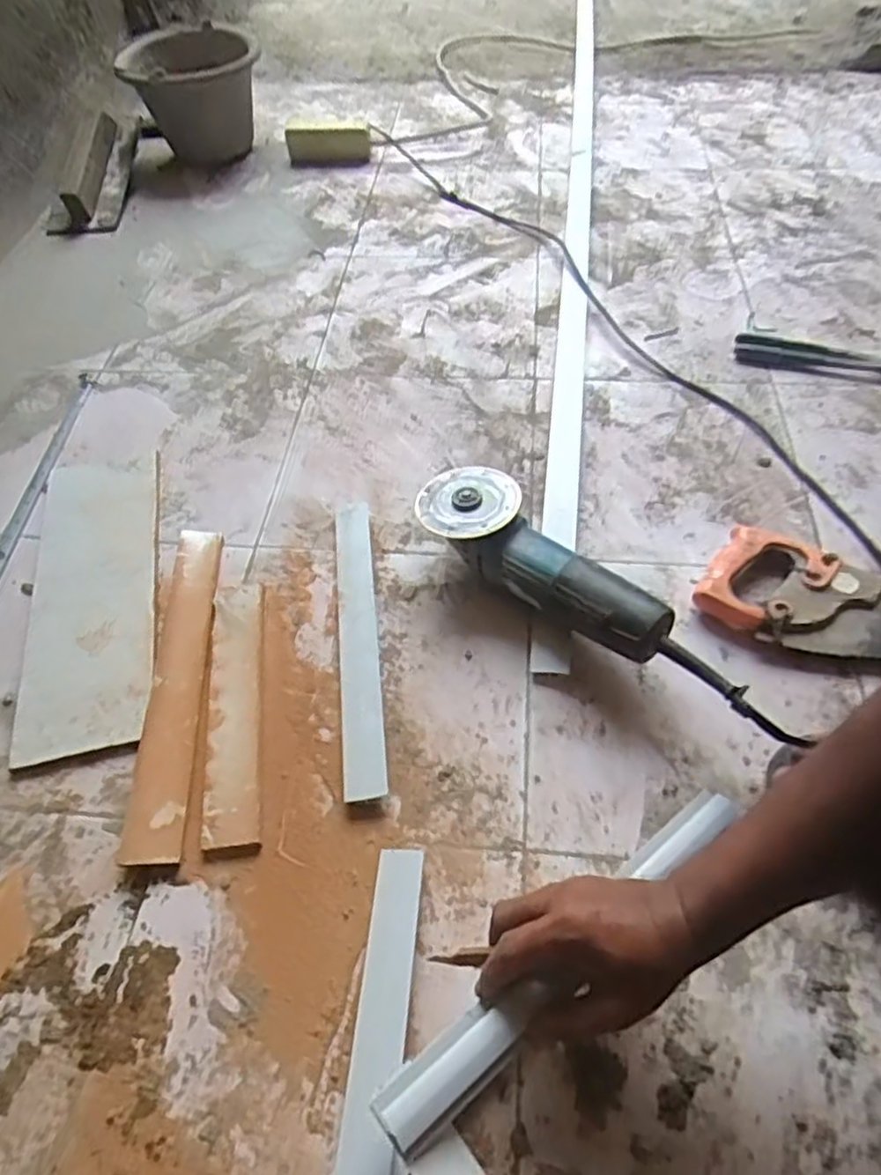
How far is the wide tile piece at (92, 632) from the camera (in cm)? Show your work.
Edges: (113, 467), (72, 758)
True size: about 31.0 cm
Size in the image = sqrt((113 - 72)^2 + (758 - 467)^2) = 294 px
Focal length: about 690 px
Depth = focal length * true size / size in the image = 690 * 31.0 / 294 = 72.8 cm
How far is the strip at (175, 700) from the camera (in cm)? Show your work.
Edges: (211, 534), (148, 868)
True size: about 32.4 cm
Size in the image = sqrt((211 - 148)^2 + (868 - 534)^2) = 340 px
Depth = focal length * true size / size in the image = 690 * 32.4 / 340 = 65.8 cm
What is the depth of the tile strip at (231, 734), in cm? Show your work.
Edges: (234, 586), (229, 851)
True size: about 24.8 cm
Size in the image = sqrt((234 - 229)^2 + (851 - 586)^2) = 265 px
Depth = focal length * true size / size in the image = 690 * 24.8 / 265 = 64.6 cm
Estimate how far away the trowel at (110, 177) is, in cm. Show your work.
Edges: (129, 117), (68, 235)
True size: about 24.4 cm
Size in the image = sqrt((129 - 68)^2 + (235 - 117)^2) = 133 px
Depth = focal length * true size / size in the image = 690 * 24.4 / 133 = 126.6 cm
